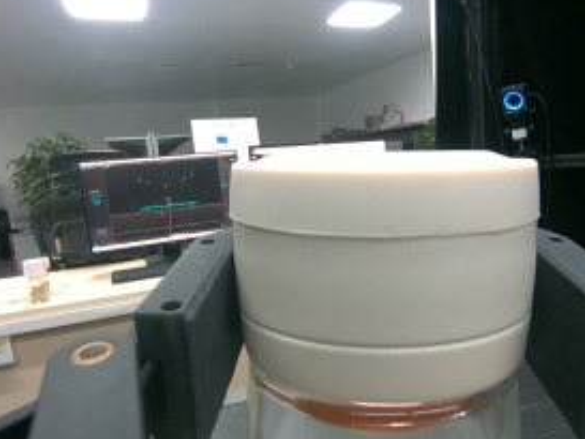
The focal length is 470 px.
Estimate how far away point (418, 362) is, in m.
0.071
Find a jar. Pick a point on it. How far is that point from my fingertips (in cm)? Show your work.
Where the fingertips would meet: pixel (380, 254), depth ≈ 11.4 cm
Jar: pixel (384, 277), depth ≈ 6.8 cm
Ahead = object depth - fingertip depth = 6.8 - 11.4 = -4.6 cm
Right of the fingertips ≈ -0.3 cm
Down from the fingertips ≈ 0.0 cm
Straight-line distance = √(ahead² + right² + down²) = √((-4.6)² + (-0.3)² + 0.0²) = 4.6 cm
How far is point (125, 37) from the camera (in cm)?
394.3
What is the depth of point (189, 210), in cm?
175.3
